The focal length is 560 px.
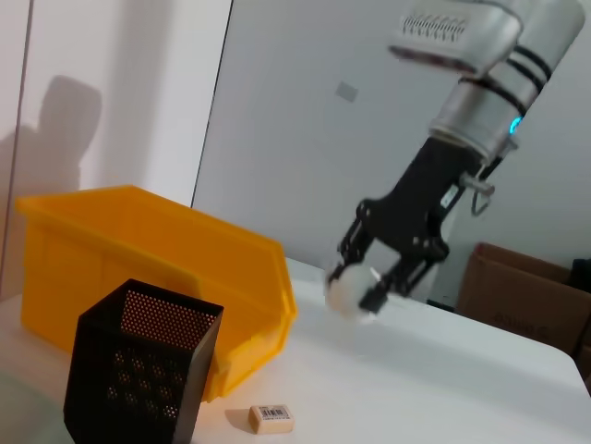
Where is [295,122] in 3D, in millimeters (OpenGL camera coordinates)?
(10, 154, -850)

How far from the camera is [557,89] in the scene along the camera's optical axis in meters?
2.497

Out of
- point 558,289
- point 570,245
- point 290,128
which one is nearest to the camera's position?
point 290,128

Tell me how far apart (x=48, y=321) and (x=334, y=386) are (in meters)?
0.264

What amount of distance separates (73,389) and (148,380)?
48 mm

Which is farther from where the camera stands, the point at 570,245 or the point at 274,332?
the point at 570,245

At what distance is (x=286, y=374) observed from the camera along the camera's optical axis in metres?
0.537

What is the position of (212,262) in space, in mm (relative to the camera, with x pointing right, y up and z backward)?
(-74, -36, -544)

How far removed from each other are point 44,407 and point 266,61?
2.059 feet

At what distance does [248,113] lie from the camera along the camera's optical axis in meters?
0.864

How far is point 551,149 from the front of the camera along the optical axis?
2.559m

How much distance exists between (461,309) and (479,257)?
243 mm

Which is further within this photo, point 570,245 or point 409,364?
point 570,245

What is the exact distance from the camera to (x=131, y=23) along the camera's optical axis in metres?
0.611

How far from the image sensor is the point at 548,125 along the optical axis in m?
2.537

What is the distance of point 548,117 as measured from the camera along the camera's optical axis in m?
2.530

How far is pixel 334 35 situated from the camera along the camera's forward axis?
0.811m

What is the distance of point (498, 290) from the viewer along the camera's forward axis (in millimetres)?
2397

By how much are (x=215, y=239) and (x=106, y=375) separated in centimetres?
21.9

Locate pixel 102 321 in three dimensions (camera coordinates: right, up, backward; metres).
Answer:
(-0.121, -0.063, -0.367)

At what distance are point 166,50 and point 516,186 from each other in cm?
227.4

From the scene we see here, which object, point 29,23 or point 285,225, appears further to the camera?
point 285,225

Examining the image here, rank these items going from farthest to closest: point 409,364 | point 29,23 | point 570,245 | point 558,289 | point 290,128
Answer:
point 570,245
point 558,289
point 290,128
point 409,364
point 29,23
